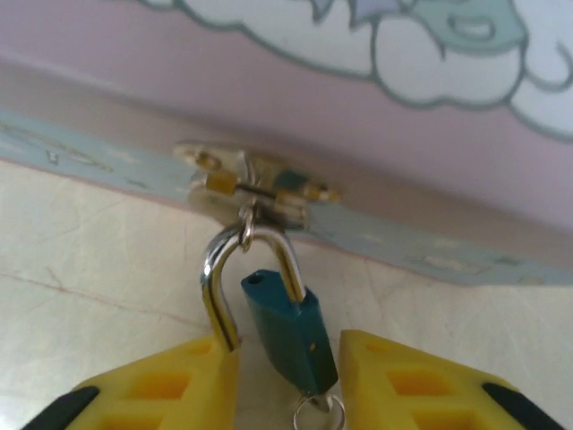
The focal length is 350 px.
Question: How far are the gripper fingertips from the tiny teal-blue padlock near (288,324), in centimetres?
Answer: Approximately 1.7 cm.

